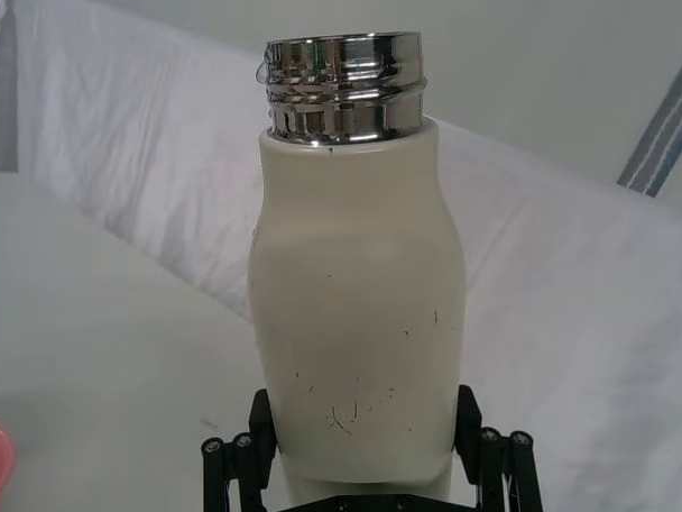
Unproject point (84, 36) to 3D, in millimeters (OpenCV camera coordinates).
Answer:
(-414, -355, 714)

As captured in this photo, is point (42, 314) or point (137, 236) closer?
point (42, 314)

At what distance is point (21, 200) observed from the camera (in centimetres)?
66.4

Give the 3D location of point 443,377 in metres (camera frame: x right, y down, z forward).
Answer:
(0.033, 0.039, 0.139)

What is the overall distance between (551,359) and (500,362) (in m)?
0.05

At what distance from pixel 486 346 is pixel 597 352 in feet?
0.36

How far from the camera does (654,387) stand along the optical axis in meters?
0.43

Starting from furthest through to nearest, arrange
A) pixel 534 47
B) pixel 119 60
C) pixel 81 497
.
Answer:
pixel 119 60 > pixel 534 47 > pixel 81 497

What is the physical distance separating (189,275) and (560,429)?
54.5 centimetres

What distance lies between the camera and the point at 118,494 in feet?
1.00

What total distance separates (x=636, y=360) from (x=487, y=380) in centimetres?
14.9

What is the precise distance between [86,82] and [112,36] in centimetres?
9.2

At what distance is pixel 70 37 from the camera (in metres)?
0.73

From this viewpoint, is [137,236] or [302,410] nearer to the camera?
[302,410]

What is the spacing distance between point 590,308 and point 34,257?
636 mm

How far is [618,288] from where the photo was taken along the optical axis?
1.408ft

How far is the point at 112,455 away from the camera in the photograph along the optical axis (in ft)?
1.09

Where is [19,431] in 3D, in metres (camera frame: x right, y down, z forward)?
(-0.236, 0.129, 0.323)

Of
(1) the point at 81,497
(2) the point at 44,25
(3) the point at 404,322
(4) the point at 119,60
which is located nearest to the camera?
(3) the point at 404,322

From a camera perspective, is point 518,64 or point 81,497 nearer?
point 81,497

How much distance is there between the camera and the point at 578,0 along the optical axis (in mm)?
595

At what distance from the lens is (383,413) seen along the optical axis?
135mm

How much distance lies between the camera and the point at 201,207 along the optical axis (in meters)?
0.66
